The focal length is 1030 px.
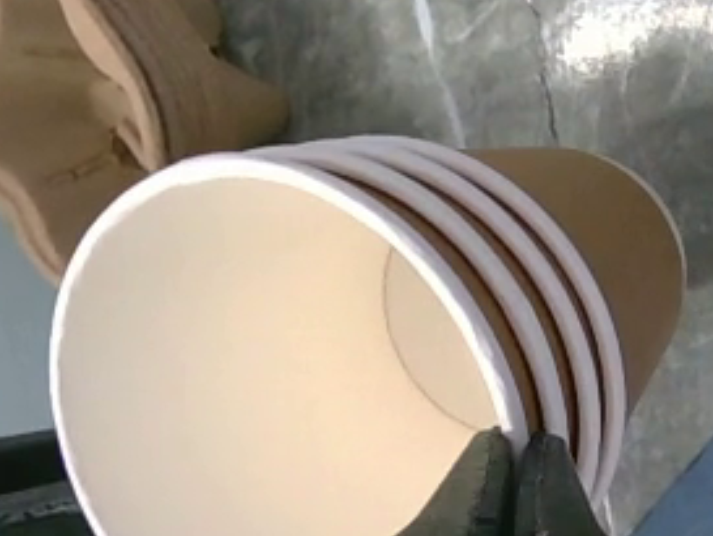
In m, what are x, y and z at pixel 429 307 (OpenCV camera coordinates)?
(0.015, 0.008, 0.208)

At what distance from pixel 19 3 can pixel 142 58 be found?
0.062 meters

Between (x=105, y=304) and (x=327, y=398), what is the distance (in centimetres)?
5.0

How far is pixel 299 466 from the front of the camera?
0.204m

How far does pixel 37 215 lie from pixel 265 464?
0.677 ft

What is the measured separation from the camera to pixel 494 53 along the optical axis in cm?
30.7

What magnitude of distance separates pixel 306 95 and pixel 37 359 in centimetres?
17.5

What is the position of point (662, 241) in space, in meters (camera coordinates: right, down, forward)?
(0.065, -0.006, 0.214)

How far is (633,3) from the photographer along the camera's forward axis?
0.270 metres

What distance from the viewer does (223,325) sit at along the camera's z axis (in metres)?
0.196

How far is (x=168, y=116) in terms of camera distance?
1.043 ft

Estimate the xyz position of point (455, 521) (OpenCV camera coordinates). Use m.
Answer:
(0.010, 0.027, 0.107)

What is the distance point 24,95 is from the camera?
1.272ft

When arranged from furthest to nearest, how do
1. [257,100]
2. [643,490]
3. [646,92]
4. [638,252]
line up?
[257,100]
[643,490]
[646,92]
[638,252]

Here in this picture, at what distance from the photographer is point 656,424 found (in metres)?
0.299

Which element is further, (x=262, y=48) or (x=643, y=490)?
(x=262, y=48)

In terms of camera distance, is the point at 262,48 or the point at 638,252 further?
the point at 262,48

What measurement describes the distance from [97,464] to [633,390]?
0.095 metres

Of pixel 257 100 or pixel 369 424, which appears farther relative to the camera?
pixel 257 100

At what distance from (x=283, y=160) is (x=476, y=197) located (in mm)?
29

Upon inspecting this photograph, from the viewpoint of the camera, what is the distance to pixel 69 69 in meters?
0.388

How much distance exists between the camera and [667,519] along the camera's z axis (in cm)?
29.1

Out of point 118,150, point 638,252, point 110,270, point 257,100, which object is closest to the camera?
point 110,270
